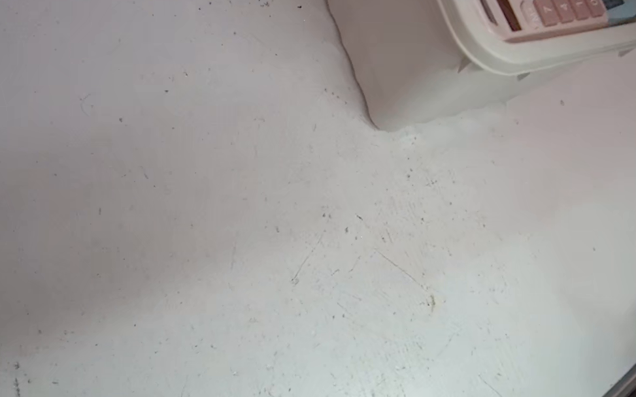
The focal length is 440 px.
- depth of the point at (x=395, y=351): 31.6 cm
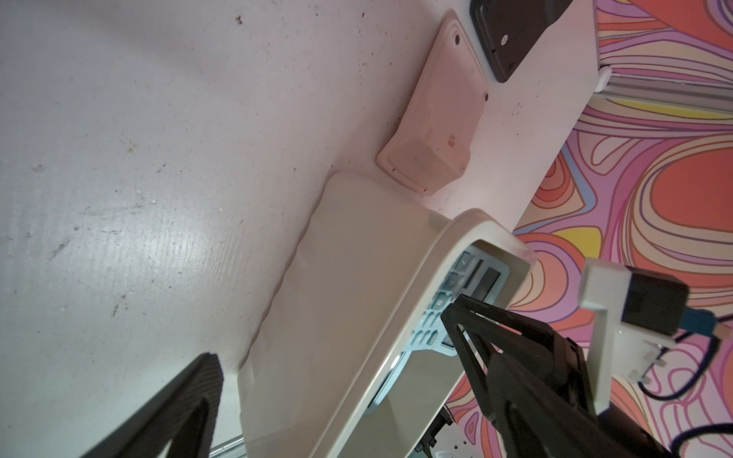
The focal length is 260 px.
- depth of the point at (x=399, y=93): 24.5 cm
